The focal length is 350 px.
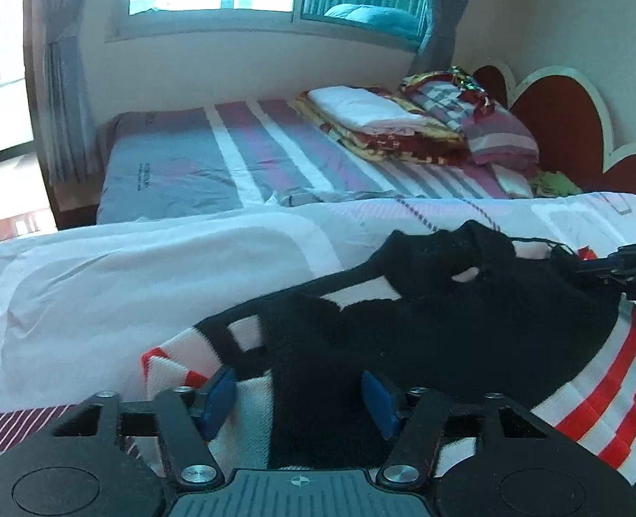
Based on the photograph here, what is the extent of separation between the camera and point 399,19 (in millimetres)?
1785

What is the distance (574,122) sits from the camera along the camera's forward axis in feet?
4.07

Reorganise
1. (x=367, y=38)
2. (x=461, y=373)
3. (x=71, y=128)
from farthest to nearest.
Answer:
(x=367, y=38), (x=71, y=128), (x=461, y=373)

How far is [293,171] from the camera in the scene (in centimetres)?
93.2

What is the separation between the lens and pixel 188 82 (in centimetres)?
127.2

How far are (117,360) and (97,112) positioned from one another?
56.16 inches

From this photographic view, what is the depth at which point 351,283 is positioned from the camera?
0.668 ft

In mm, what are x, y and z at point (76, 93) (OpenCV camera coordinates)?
(-885, -651, 947)

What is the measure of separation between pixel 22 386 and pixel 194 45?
1.51 meters

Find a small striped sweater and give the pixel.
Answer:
[462,323]

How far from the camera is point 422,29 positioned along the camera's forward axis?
1619mm

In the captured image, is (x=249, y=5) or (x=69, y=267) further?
(x=249, y=5)

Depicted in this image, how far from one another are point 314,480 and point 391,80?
6.550 ft

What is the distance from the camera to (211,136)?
1.07m

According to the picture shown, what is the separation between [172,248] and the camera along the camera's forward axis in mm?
198

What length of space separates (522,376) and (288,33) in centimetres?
166.3

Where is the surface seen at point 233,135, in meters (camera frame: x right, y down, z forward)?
(-0.281, -0.425, 1.104)

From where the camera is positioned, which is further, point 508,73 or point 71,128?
point 508,73
